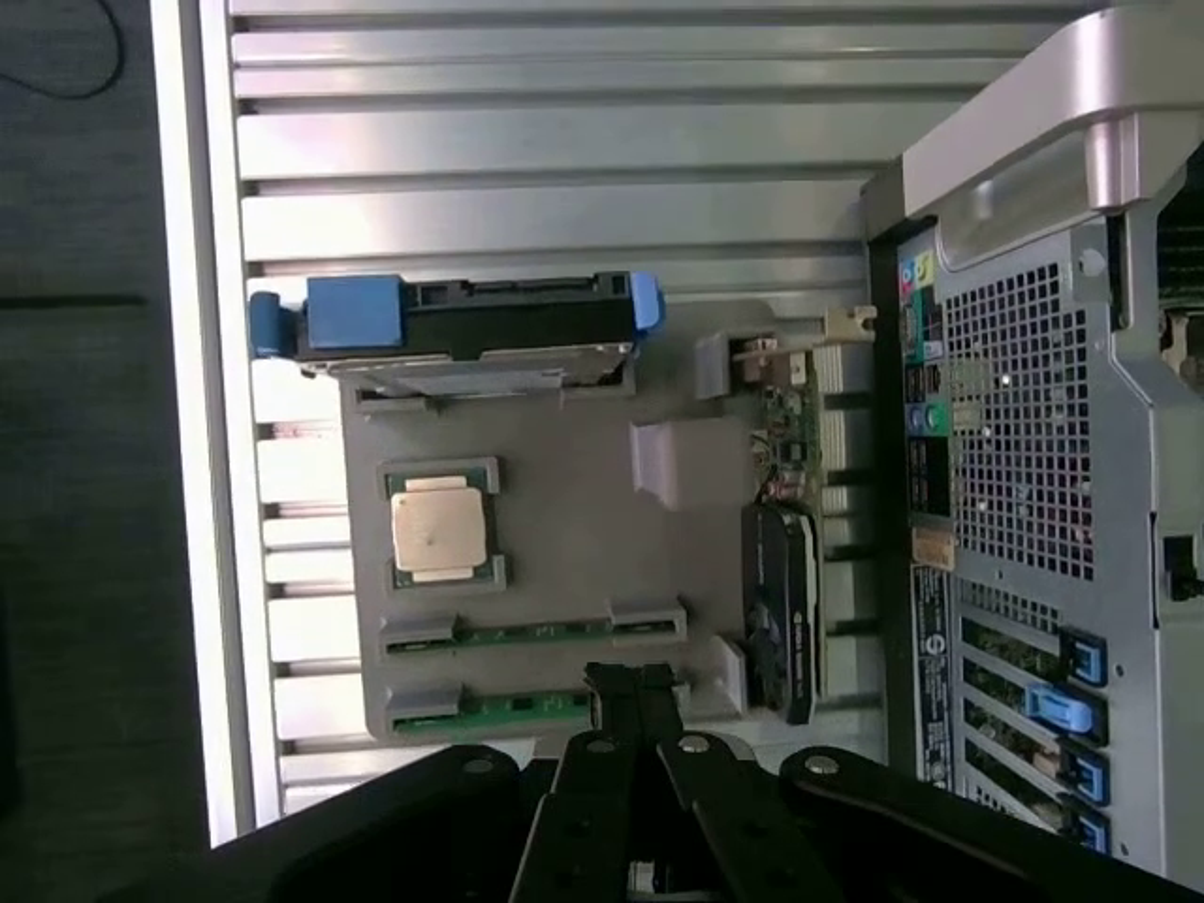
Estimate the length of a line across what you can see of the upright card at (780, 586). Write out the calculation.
True size ≈ 9.3 cm
Endpoints: (778, 500), (785, 719)
Size in the image = √((785 − 778)² + (719 − 500)²) = 219 px
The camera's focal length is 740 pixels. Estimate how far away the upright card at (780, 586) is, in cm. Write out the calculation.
Distance from the camera = focal length × true size ÷ size in the image = 740 × 9.3 ÷ 219 = 31.4 cm
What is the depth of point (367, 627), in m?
0.365
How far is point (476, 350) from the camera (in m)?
0.219
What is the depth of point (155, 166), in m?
1.191
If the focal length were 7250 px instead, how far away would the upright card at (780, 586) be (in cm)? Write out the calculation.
Distance from the camera = focal length × true size ÷ size in the image = 7250 × 9.3 ÷ 219 = 307.9 cm
